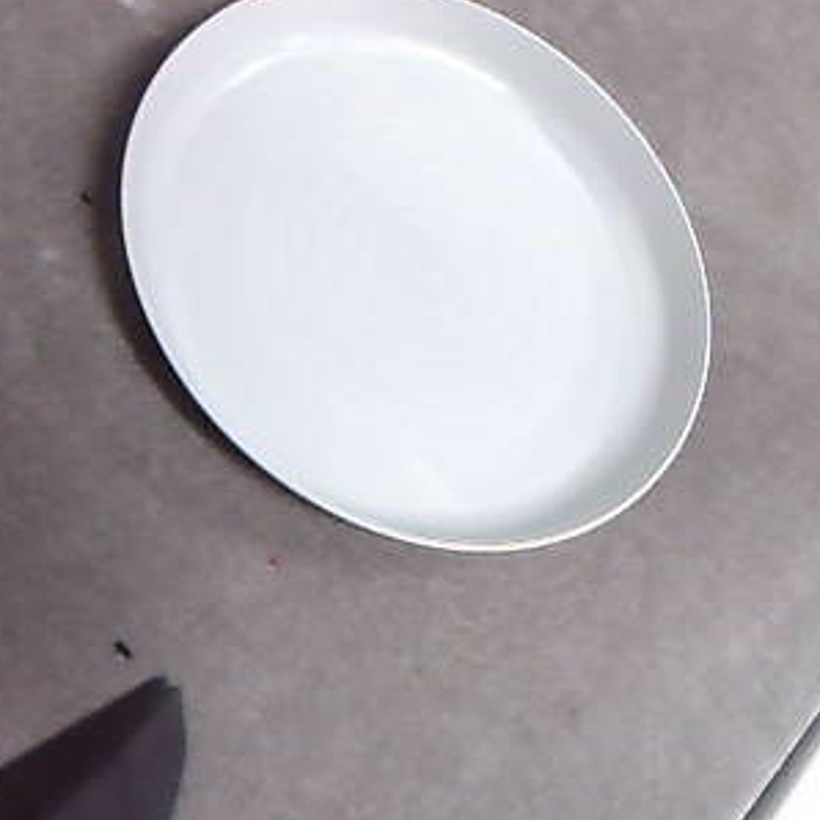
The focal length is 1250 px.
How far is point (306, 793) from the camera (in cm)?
31.5
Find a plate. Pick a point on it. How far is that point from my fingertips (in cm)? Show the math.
Where the fingertips would meet: pixel (605, 706), depth: about 12.3 cm
Plate: pixel (419, 265), depth: about 38.3 cm
Forward = object depth - fingertip depth = 38.3 - 12.3 = 26.0 cm
Right of the fingertips: about -5.5 cm
Down from the fingertips: about -7.3 cm
Straight-line distance = sqrt(forward^2 + right^2 + down^2) = sqrt(26.0^2 + (-5.5)^2 + (-7.3)^2) = 27.6 cm
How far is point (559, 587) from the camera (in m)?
0.372
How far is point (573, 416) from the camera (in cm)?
39.1
